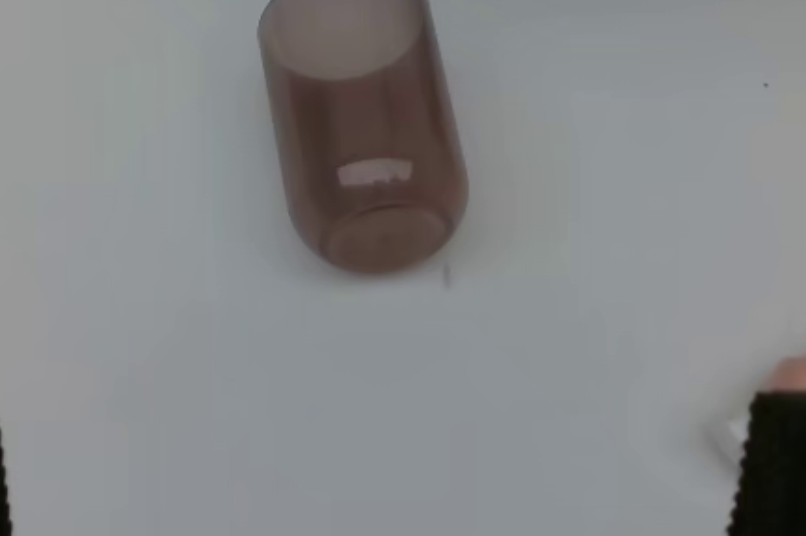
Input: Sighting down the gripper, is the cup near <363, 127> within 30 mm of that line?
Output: no
